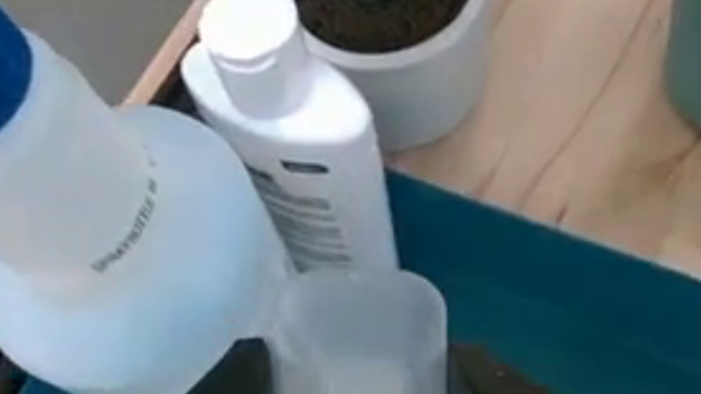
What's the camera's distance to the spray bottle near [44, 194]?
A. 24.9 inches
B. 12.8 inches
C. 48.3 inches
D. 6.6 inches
D
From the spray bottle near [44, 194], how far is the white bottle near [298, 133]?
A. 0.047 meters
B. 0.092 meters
B
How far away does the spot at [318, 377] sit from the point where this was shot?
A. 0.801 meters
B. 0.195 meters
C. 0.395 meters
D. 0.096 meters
D
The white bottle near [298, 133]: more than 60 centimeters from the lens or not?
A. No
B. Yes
A
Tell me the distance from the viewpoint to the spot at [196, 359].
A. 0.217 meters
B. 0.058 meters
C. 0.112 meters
A
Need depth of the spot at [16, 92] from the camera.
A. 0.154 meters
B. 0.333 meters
A
